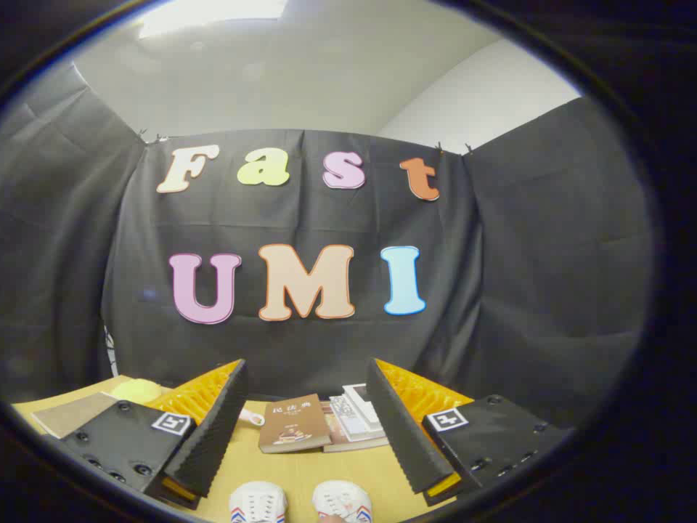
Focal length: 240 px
For the point at <176, 383> versus the white cup handle at <253, 417>, closer to the camera is the white cup handle at <253, 417>.
For the brown book at <293, 424> versus the point at <110, 228>, closer to the camera is the brown book at <293, 424>.
For the point at <261, 218> versus the point at <376, 419>, closer to the camera is the point at <376, 419>.
For the point at <223, 216> versus the point at <308, 139>, closer to the camera is the point at <223, 216>.
The point at <507, 310> lies at roughly 825 millimeters from the camera.
